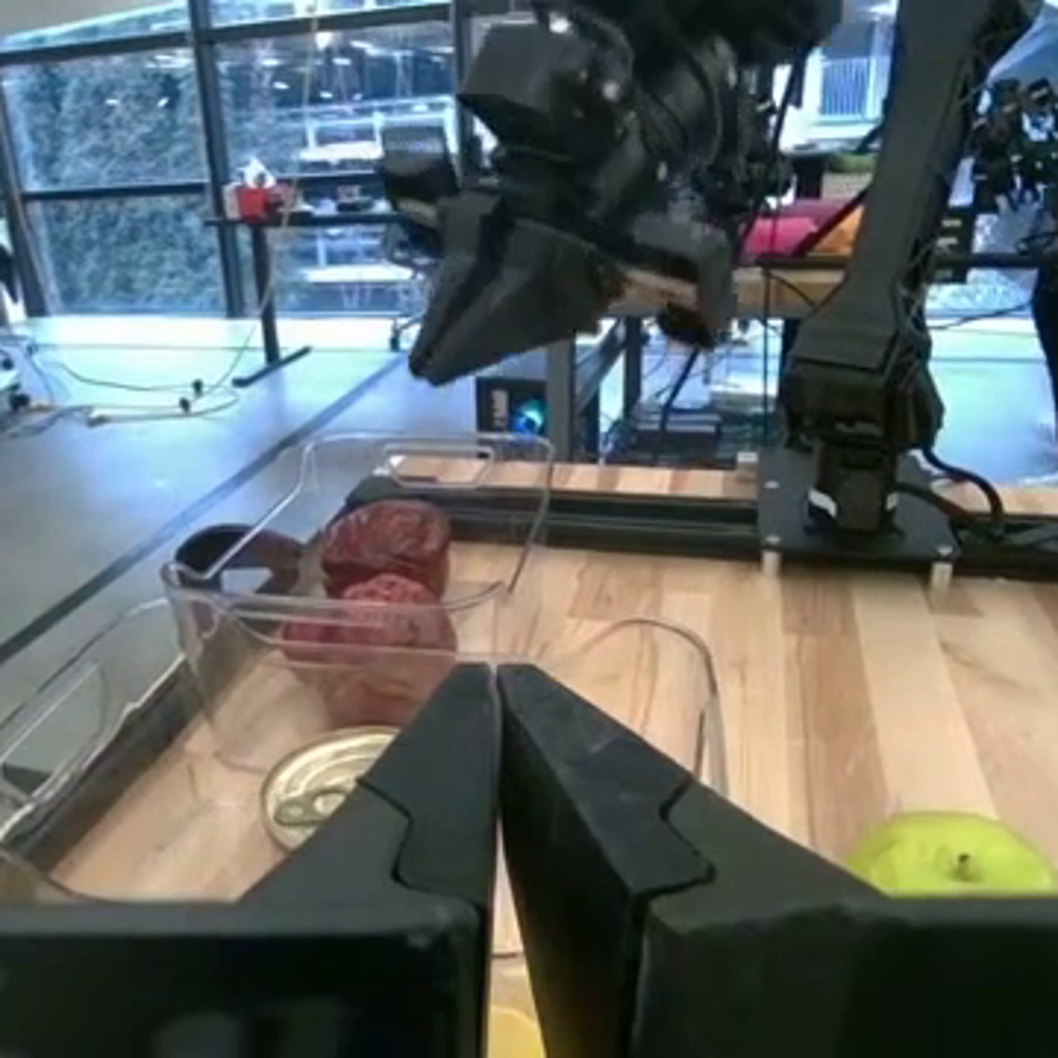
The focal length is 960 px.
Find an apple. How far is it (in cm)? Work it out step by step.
Location: (933, 853)
Edge pixels: (853, 853), (1041, 853)
Span in pixels = 1041 − 853 = 188 px
True span ≈ 5.9 cm
Depth = focal length × true span ÷ span in pixels = 960 × 5.9 ÷ 188 = 30.1 cm
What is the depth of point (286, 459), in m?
3.557
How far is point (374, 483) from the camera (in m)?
0.819
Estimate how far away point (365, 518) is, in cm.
63.3
